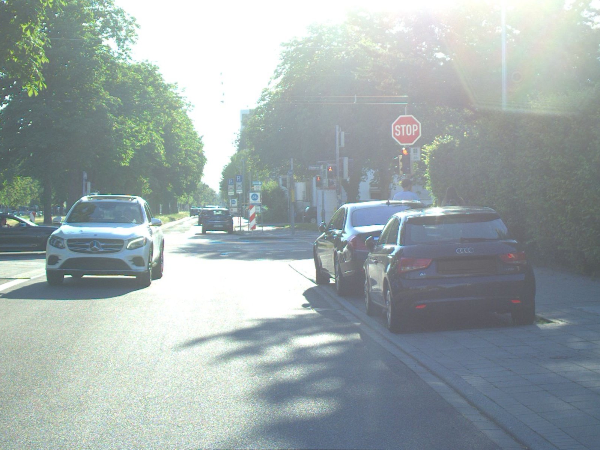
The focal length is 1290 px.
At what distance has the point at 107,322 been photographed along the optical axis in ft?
54.0

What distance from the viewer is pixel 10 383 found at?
35.9ft

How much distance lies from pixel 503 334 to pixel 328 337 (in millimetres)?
2011

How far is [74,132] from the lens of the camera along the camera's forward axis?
64842 mm

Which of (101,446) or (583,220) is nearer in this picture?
(101,446)

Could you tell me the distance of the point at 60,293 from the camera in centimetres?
2138

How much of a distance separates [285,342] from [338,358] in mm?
1596

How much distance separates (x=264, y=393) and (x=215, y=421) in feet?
4.25

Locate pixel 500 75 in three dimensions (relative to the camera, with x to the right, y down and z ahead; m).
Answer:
(5.03, -3.73, 32.43)

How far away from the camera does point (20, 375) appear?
37.6 feet

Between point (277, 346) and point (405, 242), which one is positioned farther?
point (405, 242)

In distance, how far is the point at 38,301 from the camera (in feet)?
64.0

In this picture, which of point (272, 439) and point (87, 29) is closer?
point (272, 439)

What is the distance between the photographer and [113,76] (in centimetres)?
7573

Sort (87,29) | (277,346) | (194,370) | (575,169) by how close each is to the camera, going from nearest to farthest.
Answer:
(194,370) → (277,346) → (575,169) → (87,29)

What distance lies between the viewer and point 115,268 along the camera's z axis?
2320 centimetres

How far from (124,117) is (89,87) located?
10.4ft

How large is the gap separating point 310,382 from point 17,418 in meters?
2.80

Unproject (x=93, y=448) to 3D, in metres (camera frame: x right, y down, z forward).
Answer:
(-1.31, 1.41, 8.15)

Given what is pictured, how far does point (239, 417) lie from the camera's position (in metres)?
9.22

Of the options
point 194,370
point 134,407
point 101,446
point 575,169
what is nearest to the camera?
point 101,446

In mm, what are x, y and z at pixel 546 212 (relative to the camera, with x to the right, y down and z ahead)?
(4691, -234, 24553)

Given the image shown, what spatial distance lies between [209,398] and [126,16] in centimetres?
6883
